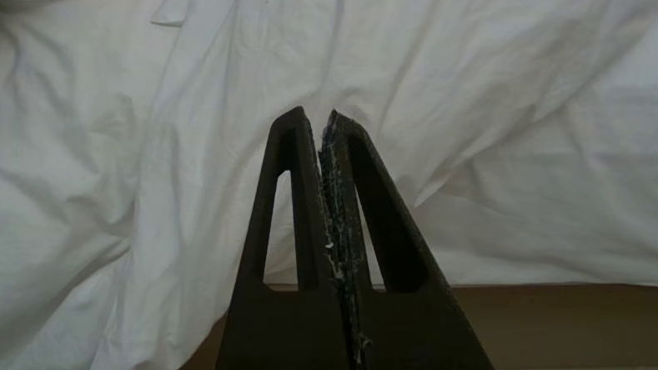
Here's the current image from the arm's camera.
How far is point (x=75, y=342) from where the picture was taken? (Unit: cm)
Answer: 40.6 cm
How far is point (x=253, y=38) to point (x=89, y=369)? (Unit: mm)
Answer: 290 mm
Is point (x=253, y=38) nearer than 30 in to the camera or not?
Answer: yes
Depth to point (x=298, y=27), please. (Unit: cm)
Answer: 39.8 cm
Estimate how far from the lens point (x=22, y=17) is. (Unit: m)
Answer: 0.451 m
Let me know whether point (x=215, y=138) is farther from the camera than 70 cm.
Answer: no
